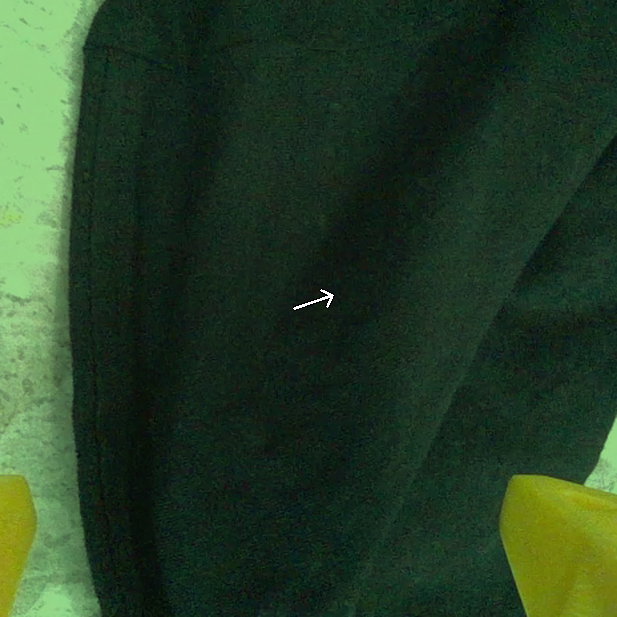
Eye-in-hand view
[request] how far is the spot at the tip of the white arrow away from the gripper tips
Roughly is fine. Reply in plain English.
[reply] Measured at the fingertips, my distance to the spot at the tip of the white arrow is 51 mm.
